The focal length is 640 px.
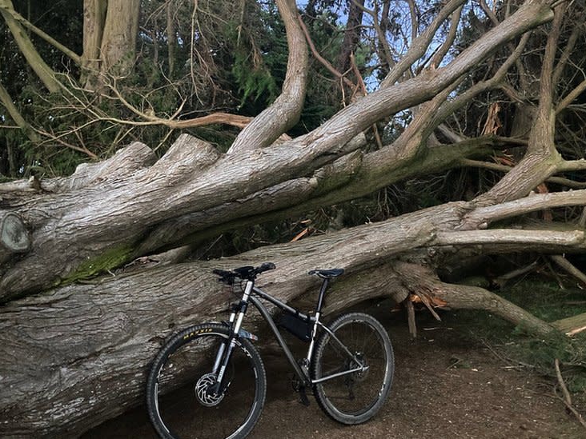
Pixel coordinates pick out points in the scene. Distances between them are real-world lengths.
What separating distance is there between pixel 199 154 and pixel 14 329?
1626 millimetres

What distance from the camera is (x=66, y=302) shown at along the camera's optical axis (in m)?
3.62

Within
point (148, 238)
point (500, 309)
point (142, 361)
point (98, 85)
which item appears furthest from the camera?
point (98, 85)

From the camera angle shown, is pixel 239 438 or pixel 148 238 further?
pixel 148 238

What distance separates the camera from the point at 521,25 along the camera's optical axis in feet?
21.0

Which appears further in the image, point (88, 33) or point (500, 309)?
point (88, 33)

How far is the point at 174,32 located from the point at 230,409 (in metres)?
7.05

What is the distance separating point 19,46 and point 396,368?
680 centimetres

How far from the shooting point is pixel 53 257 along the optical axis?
12.0ft

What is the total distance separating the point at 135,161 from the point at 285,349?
5.27 feet

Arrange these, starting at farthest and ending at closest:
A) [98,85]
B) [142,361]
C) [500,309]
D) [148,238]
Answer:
1. [98,85]
2. [500,309]
3. [148,238]
4. [142,361]

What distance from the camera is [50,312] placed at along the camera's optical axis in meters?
3.51

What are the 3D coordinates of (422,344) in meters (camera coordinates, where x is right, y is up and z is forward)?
(1.28, -1.24, 6.37)

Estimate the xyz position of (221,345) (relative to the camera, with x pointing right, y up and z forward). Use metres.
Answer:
(-0.40, -0.70, 3.58)

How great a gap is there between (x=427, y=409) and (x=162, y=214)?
7.83 feet

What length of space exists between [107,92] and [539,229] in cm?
540

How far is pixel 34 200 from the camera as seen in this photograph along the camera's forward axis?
3746 millimetres

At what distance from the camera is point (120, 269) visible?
432 cm

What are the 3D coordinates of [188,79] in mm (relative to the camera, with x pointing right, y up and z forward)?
(-1452, 1947, 8952)

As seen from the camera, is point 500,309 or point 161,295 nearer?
point 161,295

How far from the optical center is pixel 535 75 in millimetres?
9029

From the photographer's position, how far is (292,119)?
6.02 meters

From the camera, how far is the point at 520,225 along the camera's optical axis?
23.6 ft
